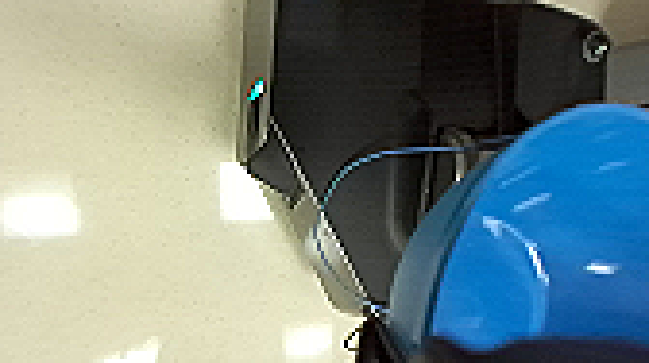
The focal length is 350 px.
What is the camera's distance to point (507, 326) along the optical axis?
0.571 feet

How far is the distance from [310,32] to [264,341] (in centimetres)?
70.9

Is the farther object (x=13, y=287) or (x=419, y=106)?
(x=13, y=287)

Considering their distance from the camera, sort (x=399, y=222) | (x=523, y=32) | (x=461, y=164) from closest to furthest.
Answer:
(x=461, y=164) < (x=399, y=222) < (x=523, y=32)

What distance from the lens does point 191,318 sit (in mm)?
787

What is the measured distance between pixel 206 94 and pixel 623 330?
73.0 cm

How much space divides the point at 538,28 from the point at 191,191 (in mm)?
733

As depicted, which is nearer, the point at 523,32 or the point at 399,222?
the point at 399,222

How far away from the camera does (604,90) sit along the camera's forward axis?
671 mm

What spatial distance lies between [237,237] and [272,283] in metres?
0.143

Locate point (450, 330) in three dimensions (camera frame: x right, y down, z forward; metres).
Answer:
(0.060, 0.071, 0.167)

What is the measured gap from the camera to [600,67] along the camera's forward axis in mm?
669

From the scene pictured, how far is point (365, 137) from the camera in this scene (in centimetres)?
49.1

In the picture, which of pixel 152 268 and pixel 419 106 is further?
pixel 152 268

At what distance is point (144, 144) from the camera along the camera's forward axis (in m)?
0.715

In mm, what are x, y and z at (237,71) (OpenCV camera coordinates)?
(-183, -233, 739)

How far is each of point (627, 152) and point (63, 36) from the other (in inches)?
33.39

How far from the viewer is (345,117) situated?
19.07 inches

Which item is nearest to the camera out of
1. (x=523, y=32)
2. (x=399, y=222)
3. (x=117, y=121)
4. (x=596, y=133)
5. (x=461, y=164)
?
(x=596, y=133)

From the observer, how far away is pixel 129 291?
74.6 cm

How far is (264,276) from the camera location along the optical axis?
2.698 ft

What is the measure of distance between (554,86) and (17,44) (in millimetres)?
987

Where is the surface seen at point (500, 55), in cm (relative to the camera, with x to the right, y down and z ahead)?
(31.2, -22.4, 62.1)
